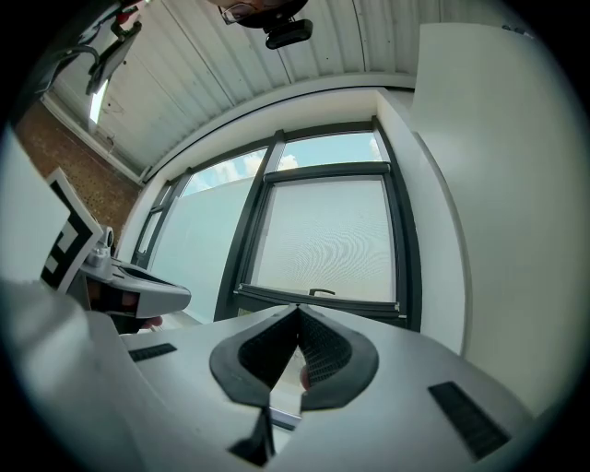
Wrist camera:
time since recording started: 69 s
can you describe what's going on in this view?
it's a wide fisheye view looking past a pale gripper with black ridged fingers towards a dark-framed window. there's a white corrugated ceiling above, a bit of brick wall on the left and a plain pale panel on the right. another pale device with a black and white marker on it sits off to the left.
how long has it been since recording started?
it's been 69 seconds since recording started.
What's farther from the viewpoint: the point at (405, 123) or the point at (189, 226)?
The point at (189, 226) is more distant.
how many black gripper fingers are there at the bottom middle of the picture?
there are two black gripper fingers.
